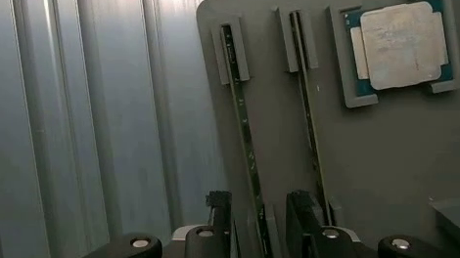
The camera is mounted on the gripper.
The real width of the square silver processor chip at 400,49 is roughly 4.9 cm.
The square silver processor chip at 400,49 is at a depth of 20.6 cm.
